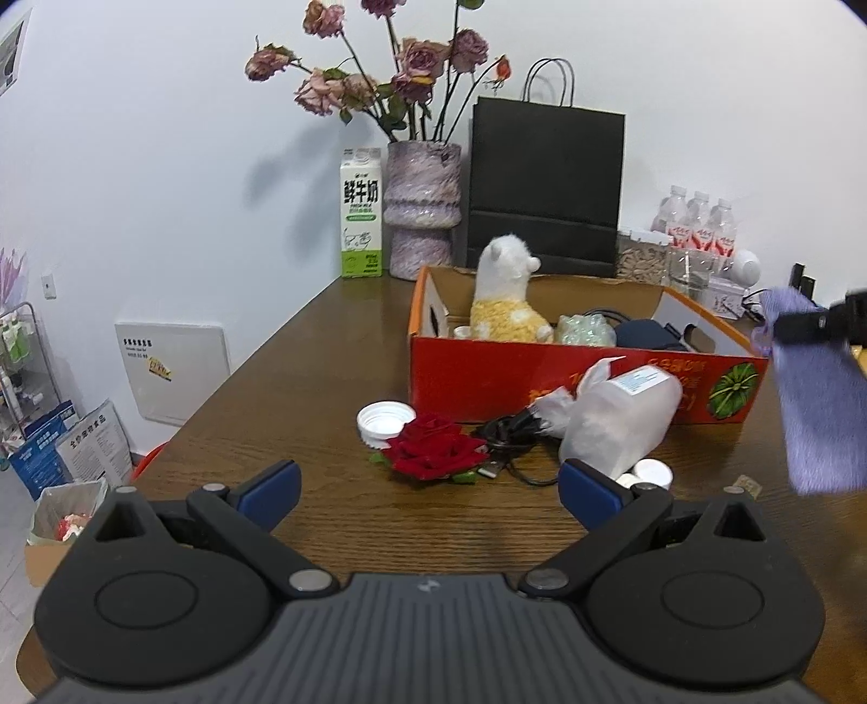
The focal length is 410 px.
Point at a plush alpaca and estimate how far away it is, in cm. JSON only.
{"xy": [501, 314], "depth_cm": 39.0}
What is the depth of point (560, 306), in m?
0.498
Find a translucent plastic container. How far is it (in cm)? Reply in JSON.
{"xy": [621, 416], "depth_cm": 22.0}
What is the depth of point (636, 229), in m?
0.654
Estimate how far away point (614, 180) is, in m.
0.570
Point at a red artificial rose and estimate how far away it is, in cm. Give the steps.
Location: (432, 448)
Opposite edges: (400, 433), (468, 469)
Size in pixels = sqrt((468 - 400)^2 + (469 - 433)^2) = 77 px
Real size ≈ 4.8 cm
Distance = focal length * real size / size in pixels = 410 * 4.8 / 77 = 25.6 cm
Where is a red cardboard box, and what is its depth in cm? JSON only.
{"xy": [461, 379], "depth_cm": 29.1}
